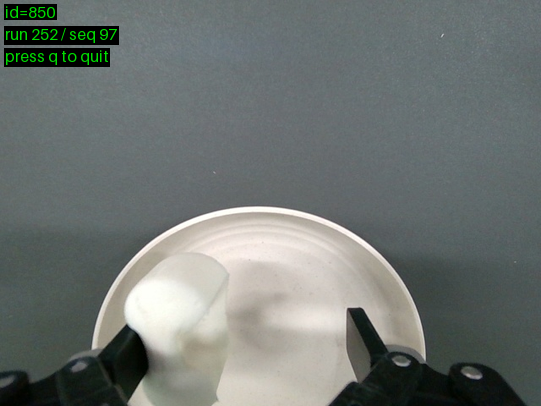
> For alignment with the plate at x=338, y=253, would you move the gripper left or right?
Right.
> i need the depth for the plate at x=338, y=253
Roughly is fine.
Roughly 8 in.
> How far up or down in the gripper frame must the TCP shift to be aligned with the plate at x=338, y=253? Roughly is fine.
Up 1 in.
